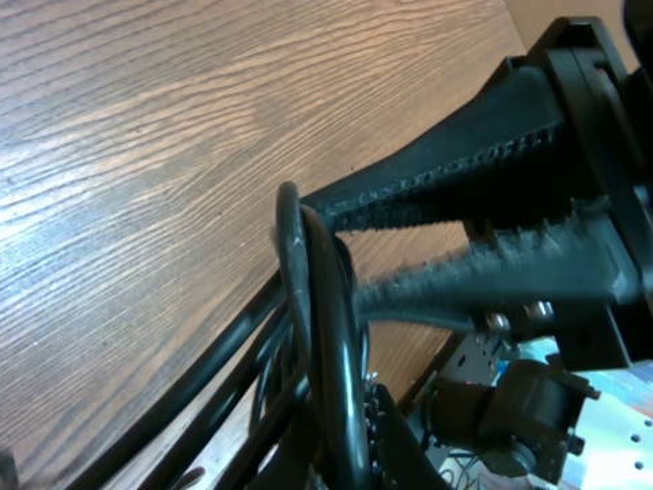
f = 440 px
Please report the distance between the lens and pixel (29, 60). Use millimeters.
315 millimeters.
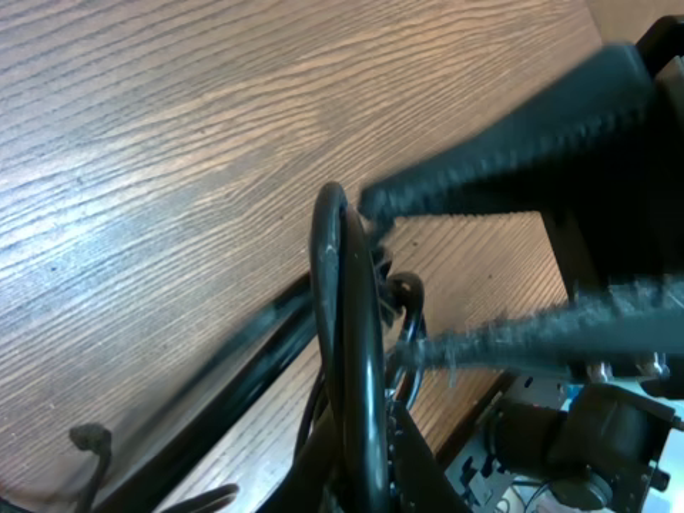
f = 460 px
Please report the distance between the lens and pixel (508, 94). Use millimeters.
543 millimeters.
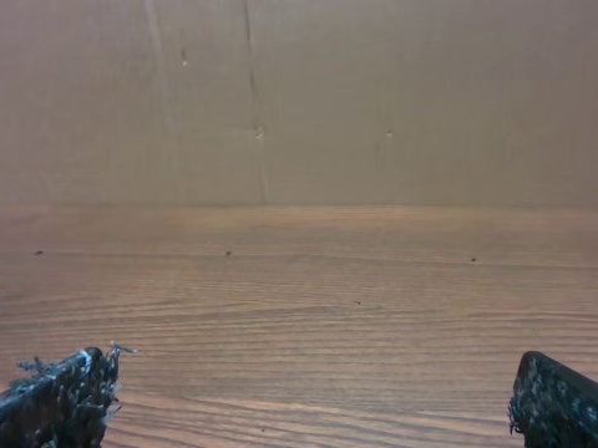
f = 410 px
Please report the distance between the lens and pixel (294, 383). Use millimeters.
324 millimeters.
